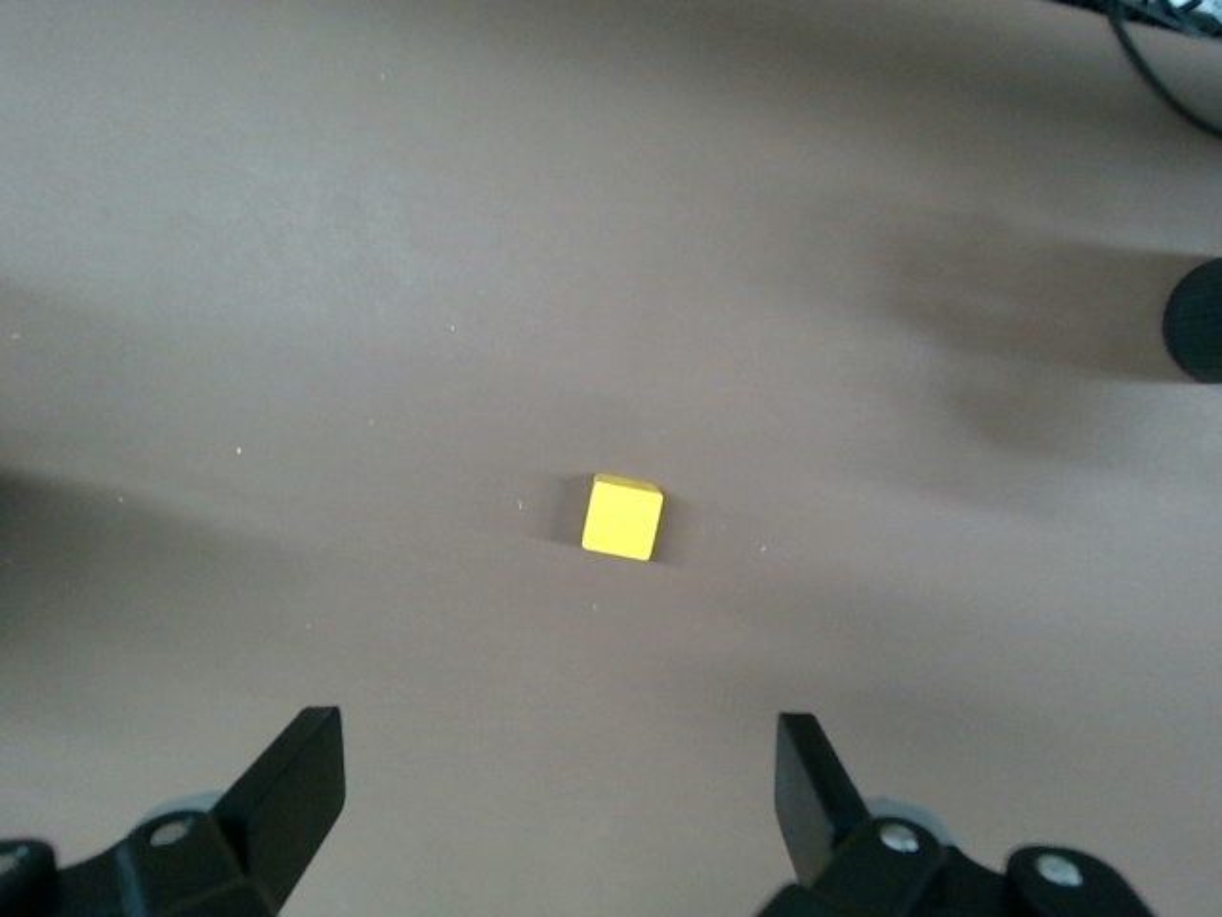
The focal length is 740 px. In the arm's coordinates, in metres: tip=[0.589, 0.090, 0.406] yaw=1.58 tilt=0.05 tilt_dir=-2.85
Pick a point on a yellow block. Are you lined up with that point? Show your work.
Yellow block: at (625, 507)
Going straight down, the gripper lands at: (602, 509)
Gap right in the image ≈ 0.016 m
Gap up in the image ≈ 0.002 m
Image right, in the arm's axes = (cos(yaw), sin(yaw)) = (cos(1.58), sin(1.58)) = (-0.009, 1.000)
Image up, in the arm's axes = (-sin(yaw), cos(yaw)) = (-1.000, -0.009)
Move = gap right × image right + gap up × image up = 0.016 × (-0.009, 1.000) + 0.002 × (-1.000, -0.009) = (-0.002, 0.016) m
New position = tip + move = (0.589, 0.090) + (-0.002, 0.016) = (0.587, 0.106) m
Distance to move = √((-0.002)² + 0.016²) = 0.016 m
Lined up (within 0.02 m)? 0.016 < 0.02, so yes
